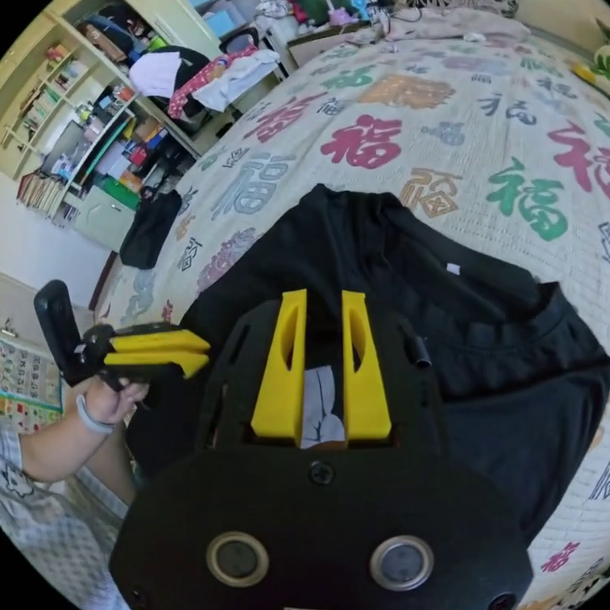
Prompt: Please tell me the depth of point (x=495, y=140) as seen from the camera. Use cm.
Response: approximately 18.0 centimeters

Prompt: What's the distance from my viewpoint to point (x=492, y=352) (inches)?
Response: approximately 5.5 inches

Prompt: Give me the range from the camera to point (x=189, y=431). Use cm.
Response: approximately 26.4 centimeters

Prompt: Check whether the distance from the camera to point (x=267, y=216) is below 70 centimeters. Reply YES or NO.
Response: YES

